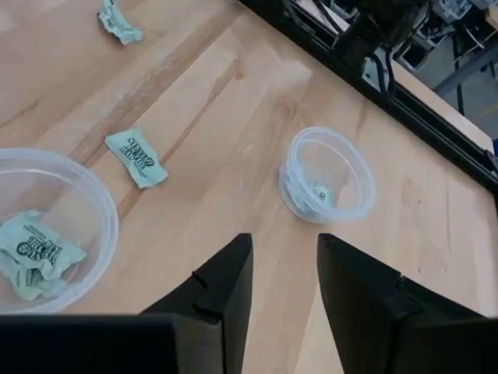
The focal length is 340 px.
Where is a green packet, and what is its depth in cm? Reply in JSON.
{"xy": [35, 245], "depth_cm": 22.3}
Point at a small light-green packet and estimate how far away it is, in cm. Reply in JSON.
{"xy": [128, 144], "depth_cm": 30.5}
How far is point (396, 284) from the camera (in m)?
0.07
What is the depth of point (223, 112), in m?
0.39
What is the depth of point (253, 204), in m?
0.34
